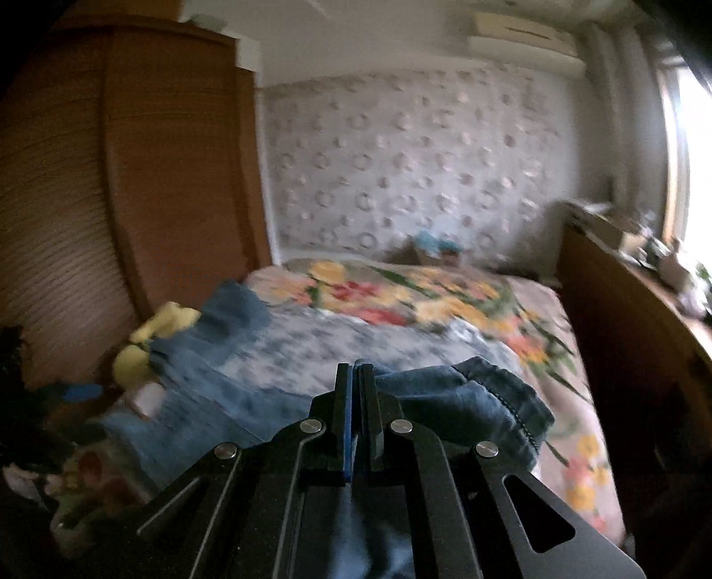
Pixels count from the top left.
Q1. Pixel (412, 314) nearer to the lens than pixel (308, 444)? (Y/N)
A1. N

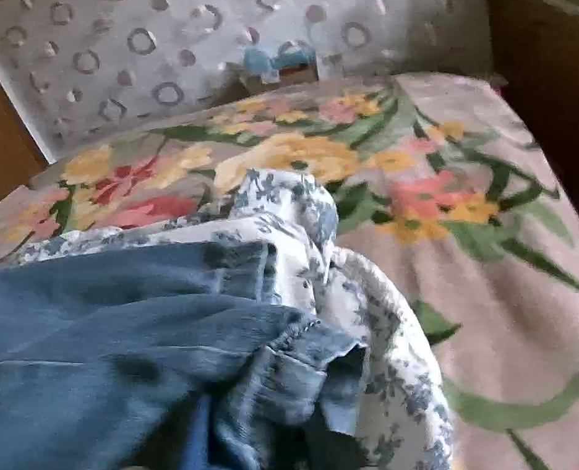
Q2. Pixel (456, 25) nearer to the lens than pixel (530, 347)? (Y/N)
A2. N

